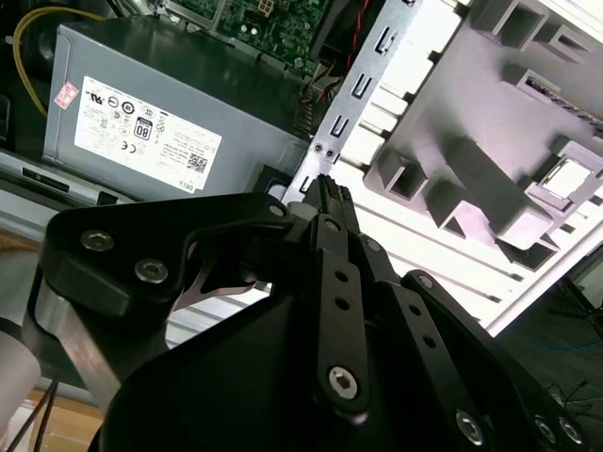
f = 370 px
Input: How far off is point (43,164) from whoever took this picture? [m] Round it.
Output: 0.22 m from the camera.
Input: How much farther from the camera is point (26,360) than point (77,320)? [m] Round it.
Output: Close to 0.33 m.
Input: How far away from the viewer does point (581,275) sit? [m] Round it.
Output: 1.35 m from the camera.
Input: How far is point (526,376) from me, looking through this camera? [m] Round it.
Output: Roughly 0.09 m from the viewpoint.
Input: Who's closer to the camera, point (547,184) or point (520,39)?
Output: Point (520,39) is nearer.
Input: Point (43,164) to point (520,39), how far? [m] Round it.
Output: Around 0.34 m.
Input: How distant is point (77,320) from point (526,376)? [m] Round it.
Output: roughly 0.10 m
